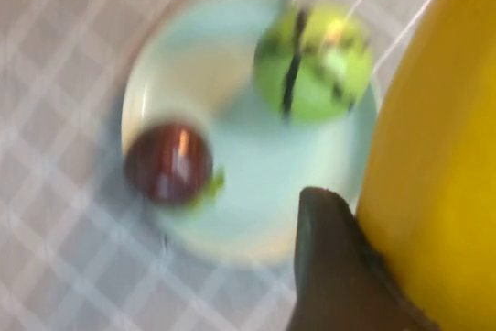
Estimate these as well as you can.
how wide the dark red speckled fruit is?
A: 21 cm B: 40 cm C: 12 cm D: 6 cm
Answer: D
Range to the dark red speckled fruit?
A: 12 cm B: 22 cm C: 41 cm
Answer: C
Where along the depth axis is the plate, counting from the camera?
A: 83 cm B: 46 cm
Answer: B
Judging from the image, how far is the dark red speckled fruit near (x=169, y=161) from the plate near (x=191, y=73)?
A: 5 cm B: 8 cm C: 13 cm D: 20 cm
Answer: B
